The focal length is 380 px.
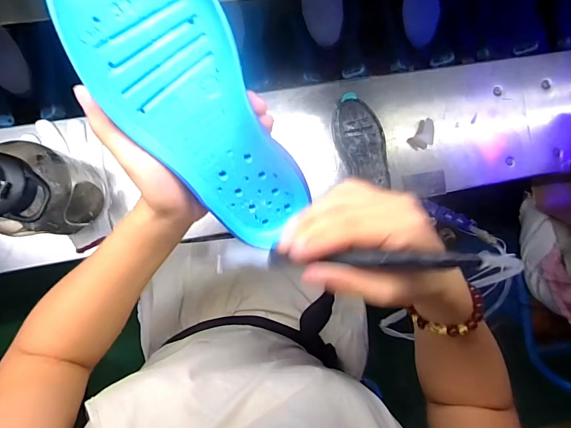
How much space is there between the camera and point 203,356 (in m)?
0.306

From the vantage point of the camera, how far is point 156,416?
23.6 cm

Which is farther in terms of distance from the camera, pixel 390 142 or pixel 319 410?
pixel 390 142

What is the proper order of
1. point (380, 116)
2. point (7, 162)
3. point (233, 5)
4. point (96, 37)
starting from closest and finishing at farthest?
1. point (96, 37)
2. point (7, 162)
3. point (233, 5)
4. point (380, 116)

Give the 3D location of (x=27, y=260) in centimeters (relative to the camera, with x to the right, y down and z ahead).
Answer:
(-42.1, 7.7, 61.2)

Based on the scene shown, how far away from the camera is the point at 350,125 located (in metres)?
0.668

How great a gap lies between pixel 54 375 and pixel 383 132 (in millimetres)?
595

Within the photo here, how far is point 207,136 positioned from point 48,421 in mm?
226

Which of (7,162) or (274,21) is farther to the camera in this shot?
(274,21)

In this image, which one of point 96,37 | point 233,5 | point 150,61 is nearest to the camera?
point 96,37

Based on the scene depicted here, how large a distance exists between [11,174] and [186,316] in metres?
0.256

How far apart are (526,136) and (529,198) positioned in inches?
8.35

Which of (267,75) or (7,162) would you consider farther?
(267,75)

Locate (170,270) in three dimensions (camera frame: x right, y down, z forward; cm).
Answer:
(-15.1, 7.4, 49.3)

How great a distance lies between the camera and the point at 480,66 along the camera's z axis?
2.494 feet

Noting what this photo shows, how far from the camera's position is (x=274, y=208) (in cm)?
31.6

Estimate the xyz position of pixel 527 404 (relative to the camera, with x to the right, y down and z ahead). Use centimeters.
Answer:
(96.7, 76.4, 150.1)

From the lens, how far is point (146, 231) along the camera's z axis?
0.280 m

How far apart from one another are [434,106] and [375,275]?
1.924 feet

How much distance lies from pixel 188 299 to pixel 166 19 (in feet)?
1.082

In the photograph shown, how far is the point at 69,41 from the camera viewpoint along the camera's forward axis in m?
0.202

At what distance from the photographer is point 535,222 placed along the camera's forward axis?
3.119 feet

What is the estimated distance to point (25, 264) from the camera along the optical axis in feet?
2.009
